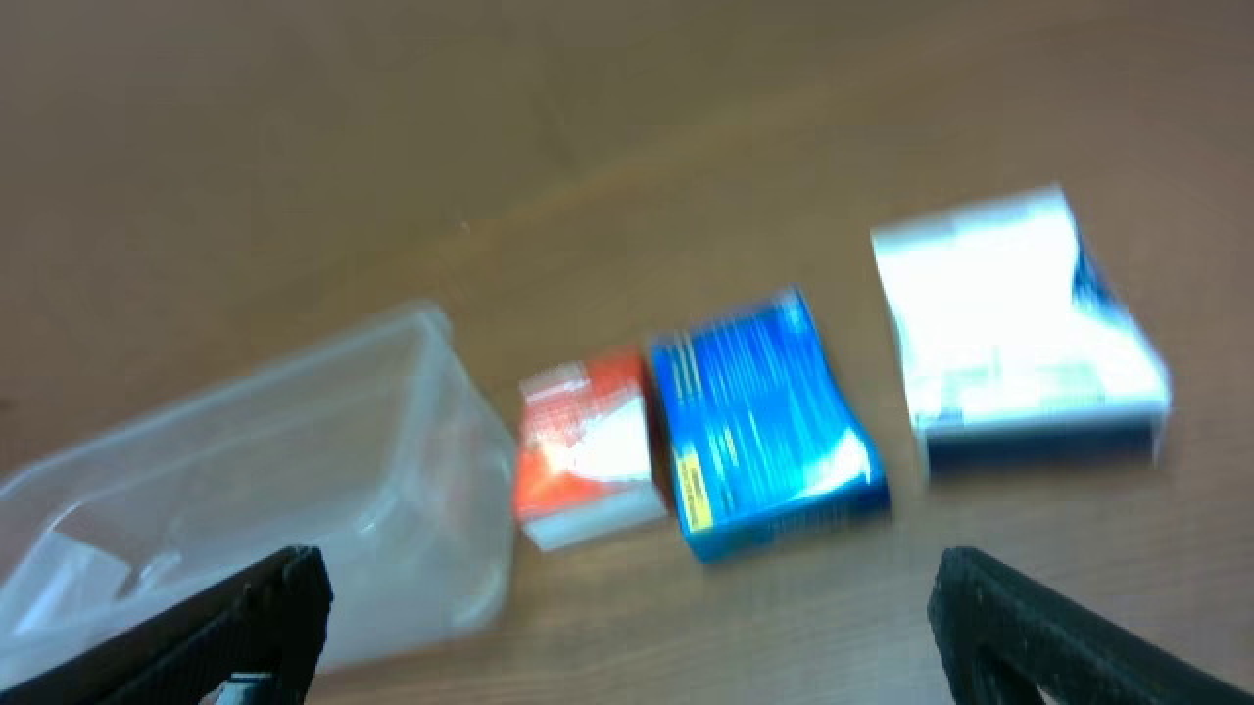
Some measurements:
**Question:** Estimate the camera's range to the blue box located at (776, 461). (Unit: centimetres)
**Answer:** Roughly 25.9cm.

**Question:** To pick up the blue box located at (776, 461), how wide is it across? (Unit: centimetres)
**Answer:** Something like 7.5cm.

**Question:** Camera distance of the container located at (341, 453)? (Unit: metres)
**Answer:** That's 0.374m.

